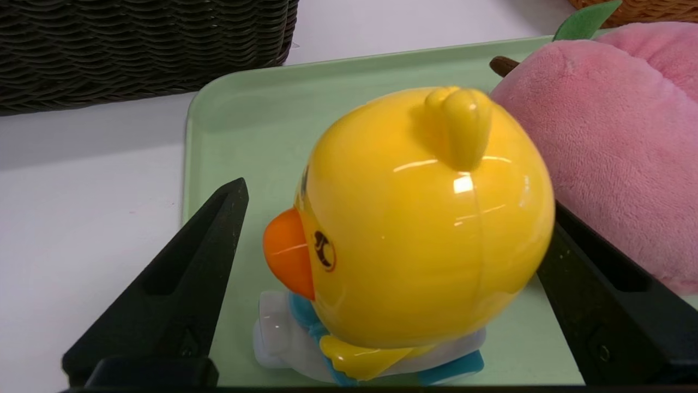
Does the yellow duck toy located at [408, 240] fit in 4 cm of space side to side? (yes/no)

No

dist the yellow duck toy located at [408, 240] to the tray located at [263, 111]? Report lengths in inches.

8 in

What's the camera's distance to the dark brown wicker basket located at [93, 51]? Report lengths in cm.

20 cm

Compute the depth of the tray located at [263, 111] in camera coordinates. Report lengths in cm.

23 cm

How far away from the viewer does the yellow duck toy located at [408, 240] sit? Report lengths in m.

0.06 m

